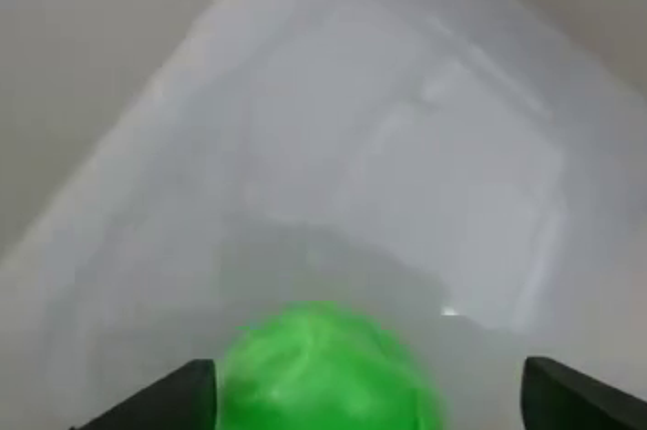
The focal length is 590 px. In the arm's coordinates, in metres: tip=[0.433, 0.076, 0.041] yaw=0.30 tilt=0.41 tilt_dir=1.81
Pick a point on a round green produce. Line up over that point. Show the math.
Round green produce: at (318, 429)
Where the gripper would land: (364, 377)
Error right in the picture ≈ -0.009 m
Error up in the picture ≈ -0.009 m
Picture right, in the arm's axes = (cos(yaw), sin(yaw)) = (cos(0.30), sin(0.30)) = (0.955, 0.296)
Picture up, in the arm's axes = (-sin(yaw), cos(yaw)) = (-0.296, 0.955)
Move = error right · picture right + error up · picture up = -0.009 · (0.955, 0.296) + (-0.009) · (-0.296, 0.955) = (-0.006, -0.011) m
New position = tip + move = (0.433, 0.076) + (-0.006, -0.011) = (0.427, 0.065) m
Distance to move = √((-0.006)² + (-0.011)²) = 0.013 m
Lined up already (within 0.02 m)? 0.013 < 0.02, so yes
